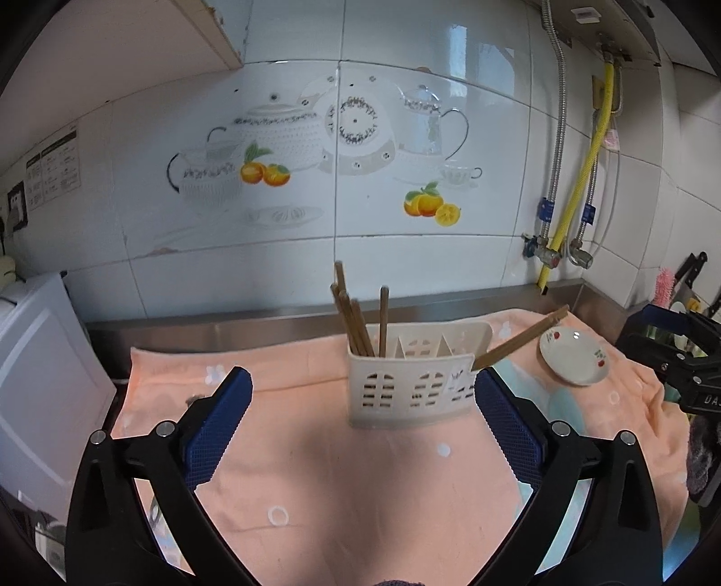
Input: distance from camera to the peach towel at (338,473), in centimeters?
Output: 29.5 centimeters.
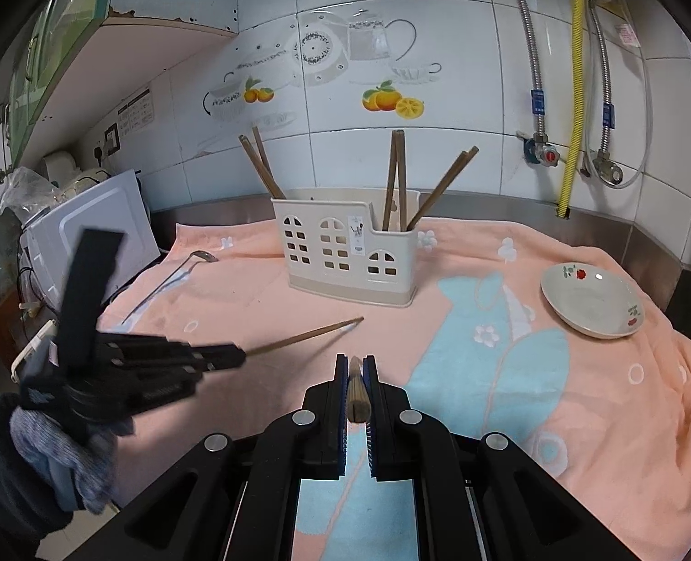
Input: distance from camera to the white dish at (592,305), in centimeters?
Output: 30.1 centimeters.
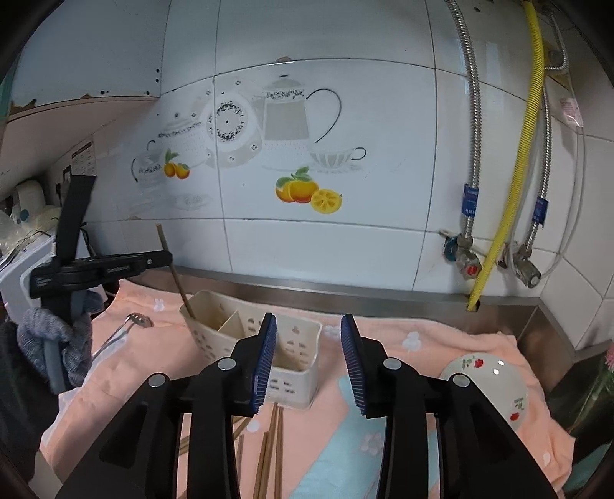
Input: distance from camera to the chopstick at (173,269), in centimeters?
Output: 27.6 centimeters.
